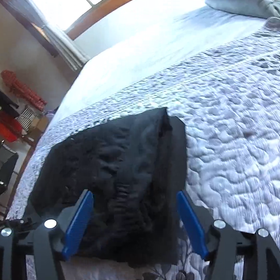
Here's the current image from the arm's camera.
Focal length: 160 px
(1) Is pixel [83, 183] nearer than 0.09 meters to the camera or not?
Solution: no
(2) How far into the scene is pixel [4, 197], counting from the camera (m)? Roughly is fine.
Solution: approx. 1.4 meters
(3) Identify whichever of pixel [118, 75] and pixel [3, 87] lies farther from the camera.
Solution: pixel [3, 87]
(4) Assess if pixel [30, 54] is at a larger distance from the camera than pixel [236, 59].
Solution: yes
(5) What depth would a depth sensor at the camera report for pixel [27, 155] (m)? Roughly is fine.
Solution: approx. 1.9 meters
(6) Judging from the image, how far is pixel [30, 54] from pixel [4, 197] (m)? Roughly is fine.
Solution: approx. 2.0 meters
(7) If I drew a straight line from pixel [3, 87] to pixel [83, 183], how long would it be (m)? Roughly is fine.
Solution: approx. 2.6 meters
